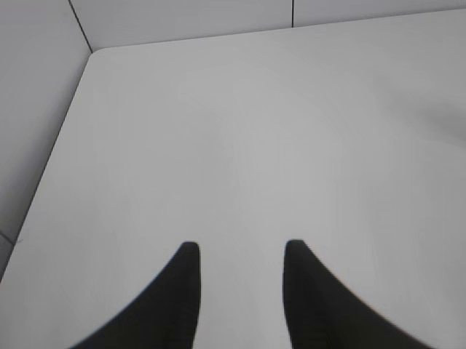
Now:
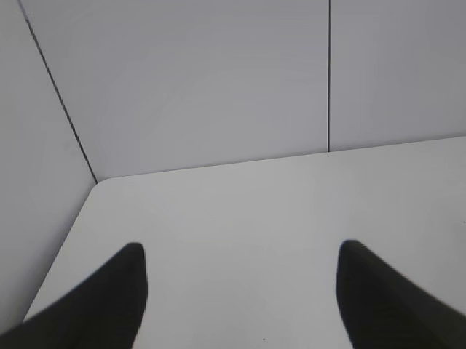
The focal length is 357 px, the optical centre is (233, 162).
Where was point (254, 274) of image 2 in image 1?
[226, 115]
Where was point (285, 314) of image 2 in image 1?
[247, 137]
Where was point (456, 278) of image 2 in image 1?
[369, 114]
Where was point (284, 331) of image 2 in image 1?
[245, 147]
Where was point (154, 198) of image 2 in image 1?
[143, 63]
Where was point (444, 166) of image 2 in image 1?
[383, 39]
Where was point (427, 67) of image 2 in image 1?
out of view
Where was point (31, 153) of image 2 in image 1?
[38, 14]
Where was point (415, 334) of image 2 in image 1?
on the gripper
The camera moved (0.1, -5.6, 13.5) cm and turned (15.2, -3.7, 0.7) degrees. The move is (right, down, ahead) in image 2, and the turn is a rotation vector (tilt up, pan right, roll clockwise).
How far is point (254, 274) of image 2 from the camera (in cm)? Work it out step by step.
Same point in image 1: (226, 115)
Lens distortion: small
With the camera's turn undone = (226, 115) rotated by (-15.2, 3.7, -0.7) degrees = (249, 210)
Disparity in y = 210 - 274 = -64 px
Pixels from centre = 210 - 162 = 48 px
Depth = (focal length * move down - pixels from centre * move ahead) / disparity = (357 * (-5.6) - 48 * 13.5) / (-64) = (-1999.2 - 648) / (-64) = -2647.2 / (-64) = 41.4 cm
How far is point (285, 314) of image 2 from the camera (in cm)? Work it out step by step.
Same point in image 1: (247, 137)
Lens distortion: small
With the camera's turn undone = (247, 137) rotated by (-15.2, 3.7, -0.7) degrees = (271, 232)
Disparity in y = 232 - 314 = -82 px
Pixels from centre = 232 - 162 = 70 px
Depth = (focal length * move down - pixels from centre * move ahead) / disparity = (357 * (-5.6) - 70 * 13.5) / (-82) = (-1999.2 - 945) / (-82) = -2944.2 / (-82) = 35.9 cm
